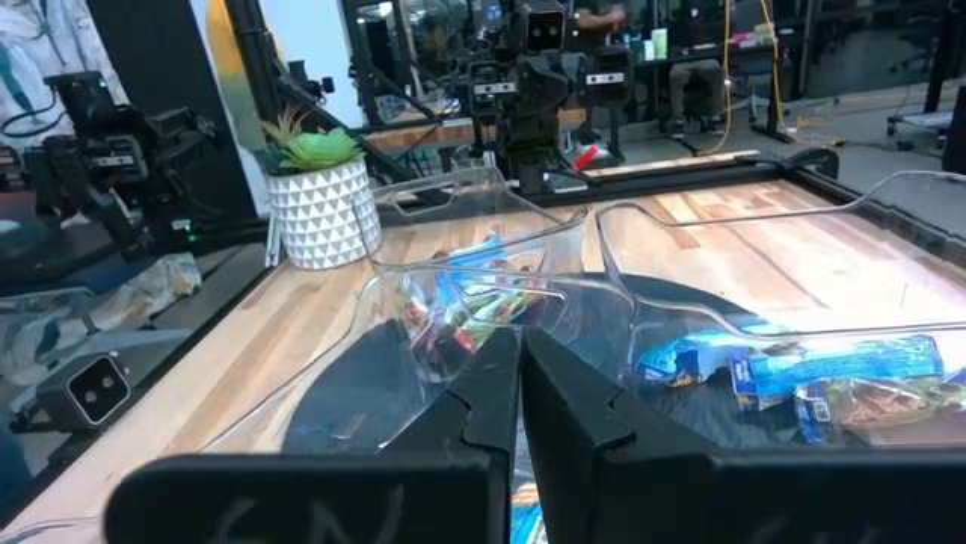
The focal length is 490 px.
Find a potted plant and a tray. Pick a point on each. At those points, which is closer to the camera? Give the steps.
Potted plant: pixel (320, 195), depth ≈ 60.1 cm
Tray: pixel (480, 212), depth ≈ 75.0 cm
Depths: 60.1 < 75.0
Answer: potted plant
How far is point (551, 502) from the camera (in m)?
0.08
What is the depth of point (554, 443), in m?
0.08
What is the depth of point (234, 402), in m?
0.40
